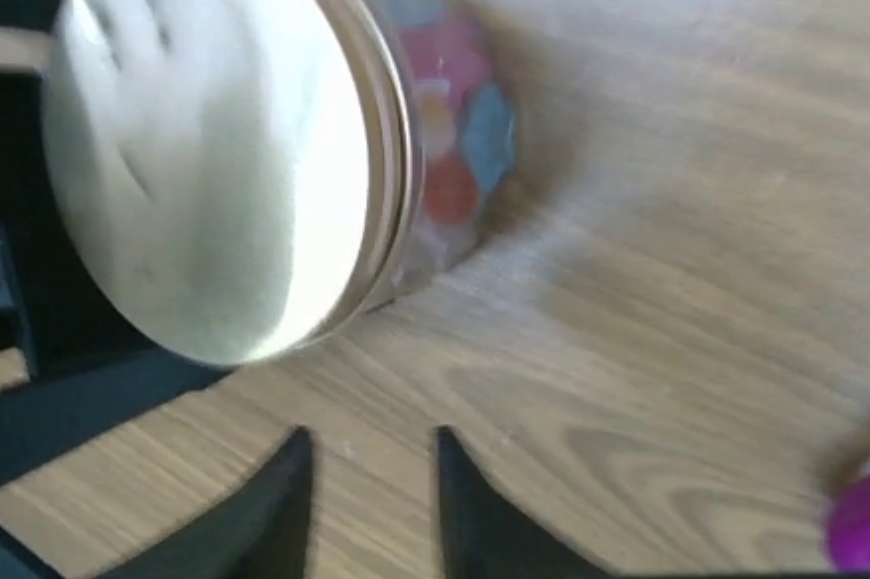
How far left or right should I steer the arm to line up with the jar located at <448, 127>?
1.6 cm right.

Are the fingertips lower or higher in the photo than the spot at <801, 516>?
Higher.

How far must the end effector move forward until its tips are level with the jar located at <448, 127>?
5.2 cm.

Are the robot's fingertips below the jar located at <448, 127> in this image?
Yes.

